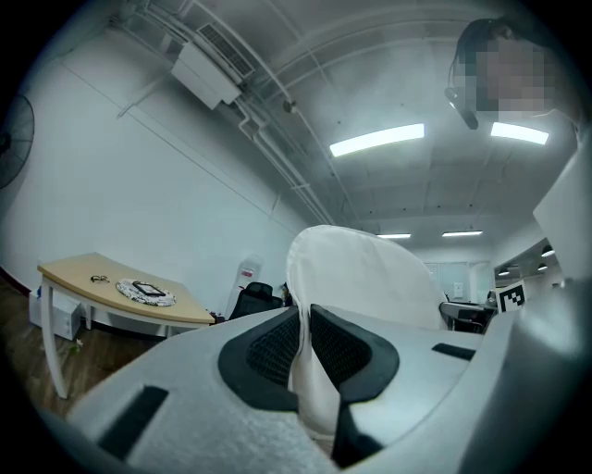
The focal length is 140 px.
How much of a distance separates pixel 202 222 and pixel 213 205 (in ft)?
0.867

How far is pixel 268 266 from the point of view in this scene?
2361 mm

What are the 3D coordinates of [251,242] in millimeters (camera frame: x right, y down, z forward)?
(-758, 77, 2093)

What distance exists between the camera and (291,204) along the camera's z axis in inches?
116.75

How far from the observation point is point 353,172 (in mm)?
2944

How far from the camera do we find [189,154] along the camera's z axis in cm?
130.8

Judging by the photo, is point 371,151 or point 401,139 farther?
point 371,151

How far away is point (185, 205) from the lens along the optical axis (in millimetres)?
1327

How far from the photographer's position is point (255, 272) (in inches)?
72.47

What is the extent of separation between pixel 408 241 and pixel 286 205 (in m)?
4.298

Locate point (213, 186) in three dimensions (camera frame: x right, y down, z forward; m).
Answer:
(-1.141, -0.665, 1.608)

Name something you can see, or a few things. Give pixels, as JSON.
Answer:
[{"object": "cushion", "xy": [361, 278]}]

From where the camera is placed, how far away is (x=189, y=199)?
1.360 meters

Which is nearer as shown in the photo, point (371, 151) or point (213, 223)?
point (213, 223)

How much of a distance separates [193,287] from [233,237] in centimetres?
82.7

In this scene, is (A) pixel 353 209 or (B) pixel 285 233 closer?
(B) pixel 285 233

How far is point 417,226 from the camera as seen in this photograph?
381.2cm

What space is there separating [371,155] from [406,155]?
72.6cm
